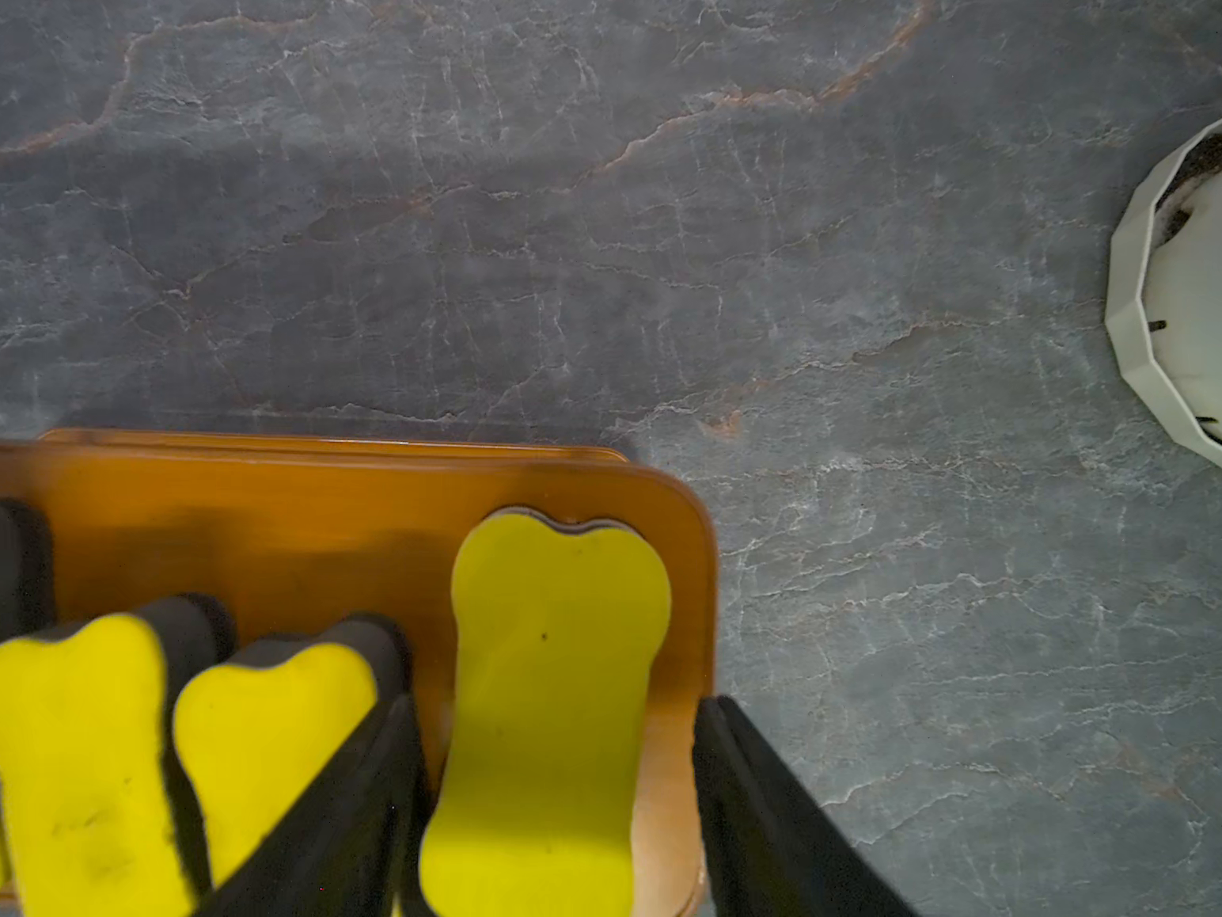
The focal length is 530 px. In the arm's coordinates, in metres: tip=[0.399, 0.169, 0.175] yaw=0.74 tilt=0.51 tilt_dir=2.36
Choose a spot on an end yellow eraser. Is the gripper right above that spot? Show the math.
End yellow eraser: at (559, 594)
Going straight down, the gripper lands at: (552, 733)
Offset right in the image ≈ 0.002 m
Offset up in the image ≈ 0.023 m
Image right, in the arm's axes = (cos(yaw), sin(yaw)) = (cos(0.74), sin(0.74)) = (0.738, 0.674)
Image up, in the arm's axes = (-sin(yaw), cos(yaw)) = (-0.674, 0.738)
Move = offset right * image right + offset up * image up = 0.002 * (0.738, 0.674) + 0.023 * (-0.674, 0.738) = (-0.014, 0.018) m
New position = tip + move = (0.399, 0.169) + (-0.014, 0.018) = (0.385, 0.187) m
Length of the move = sqrt((-0.014)^2 + 0.018^2) = 0.023 m
Lined up (within 0.02 m)? 0.023 >= 0.02, so no
